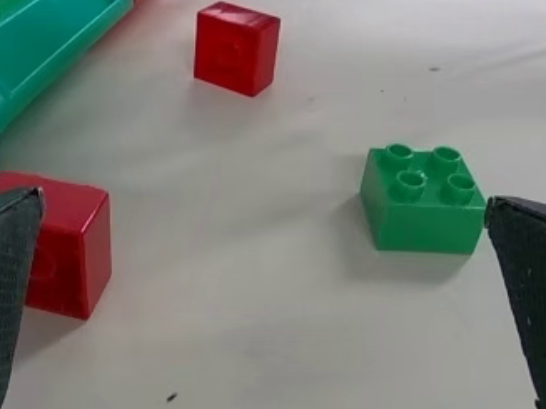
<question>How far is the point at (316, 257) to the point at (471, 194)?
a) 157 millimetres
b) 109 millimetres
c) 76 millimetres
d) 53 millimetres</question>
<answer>d) 53 millimetres</answer>
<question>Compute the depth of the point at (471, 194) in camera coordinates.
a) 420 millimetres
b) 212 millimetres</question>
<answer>b) 212 millimetres</answer>
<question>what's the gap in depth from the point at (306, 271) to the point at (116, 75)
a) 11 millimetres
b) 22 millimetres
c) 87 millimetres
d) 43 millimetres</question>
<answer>c) 87 millimetres</answer>
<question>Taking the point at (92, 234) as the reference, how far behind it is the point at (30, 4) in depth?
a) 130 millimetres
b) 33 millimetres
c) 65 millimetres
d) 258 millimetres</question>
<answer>c) 65 millimetres</answer>
